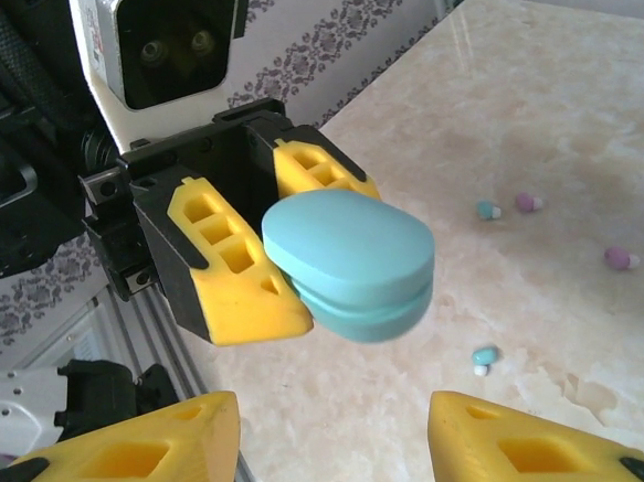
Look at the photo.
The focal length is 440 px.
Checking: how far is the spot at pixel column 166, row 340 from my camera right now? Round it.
59 cm.
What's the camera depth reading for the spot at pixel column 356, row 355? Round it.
45 cm.
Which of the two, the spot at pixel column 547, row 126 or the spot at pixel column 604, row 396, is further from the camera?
The spot at pixel column 547, row 126.
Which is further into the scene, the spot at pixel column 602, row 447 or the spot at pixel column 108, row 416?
The spot at pixel column 108, row 416.
